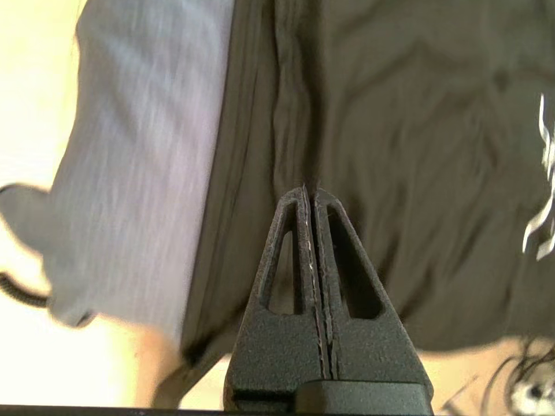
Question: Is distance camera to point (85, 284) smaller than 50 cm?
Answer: Yes.

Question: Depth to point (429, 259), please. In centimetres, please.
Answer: Approximately 32.1 cm.

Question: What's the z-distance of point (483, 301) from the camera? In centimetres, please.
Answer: Approximately 36.4 cm.

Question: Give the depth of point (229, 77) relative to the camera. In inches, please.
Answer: Approximately 9.6 in.

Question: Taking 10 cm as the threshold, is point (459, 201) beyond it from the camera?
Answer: Yes.

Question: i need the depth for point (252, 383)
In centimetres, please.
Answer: Approximately 7.0 cm.

